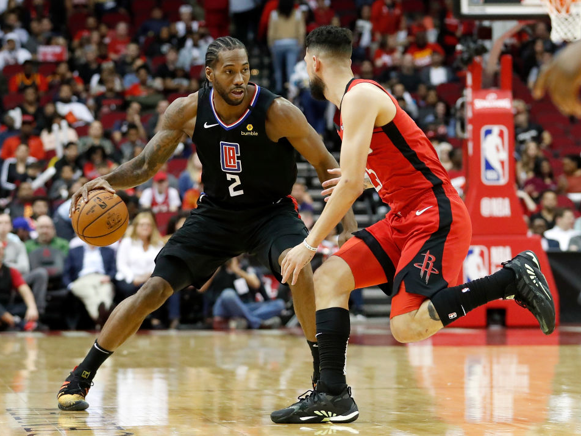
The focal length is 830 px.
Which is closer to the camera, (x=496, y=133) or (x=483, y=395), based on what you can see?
(x=483, y=395)

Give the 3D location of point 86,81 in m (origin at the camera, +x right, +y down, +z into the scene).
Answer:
(-3.79, -2.53, 15.42)

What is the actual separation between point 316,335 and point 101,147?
27.3 feet

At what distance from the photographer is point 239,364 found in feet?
21.6

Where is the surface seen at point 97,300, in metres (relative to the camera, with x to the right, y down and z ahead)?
(-2.28, 0.97, 9.82)

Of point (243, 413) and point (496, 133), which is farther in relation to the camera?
point (496, 133)

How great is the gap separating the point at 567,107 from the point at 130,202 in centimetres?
854

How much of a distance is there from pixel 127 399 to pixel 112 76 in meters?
11.1

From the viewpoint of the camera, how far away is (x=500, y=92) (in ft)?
32.3

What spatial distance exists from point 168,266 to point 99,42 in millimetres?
12265

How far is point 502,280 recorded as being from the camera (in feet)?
14.2

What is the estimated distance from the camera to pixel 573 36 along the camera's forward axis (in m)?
7.96

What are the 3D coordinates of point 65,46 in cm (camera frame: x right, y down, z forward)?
(-440, -336, 1628)

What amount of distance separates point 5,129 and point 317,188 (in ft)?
17.4

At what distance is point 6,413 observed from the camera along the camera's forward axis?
4.42 m

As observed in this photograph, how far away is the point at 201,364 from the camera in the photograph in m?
6.57

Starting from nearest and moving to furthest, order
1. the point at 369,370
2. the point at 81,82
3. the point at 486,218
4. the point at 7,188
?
the point at 369,370 → the point at 486,218 → the point at 7,188 → the point at 81,82

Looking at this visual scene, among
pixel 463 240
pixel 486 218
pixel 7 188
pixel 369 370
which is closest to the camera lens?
pixel 463 240

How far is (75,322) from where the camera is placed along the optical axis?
1004cm

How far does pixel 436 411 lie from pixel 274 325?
5.68 meters

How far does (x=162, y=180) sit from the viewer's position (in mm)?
11665

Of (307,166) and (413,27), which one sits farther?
(413,27)

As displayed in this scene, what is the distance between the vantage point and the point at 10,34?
16.1 meters
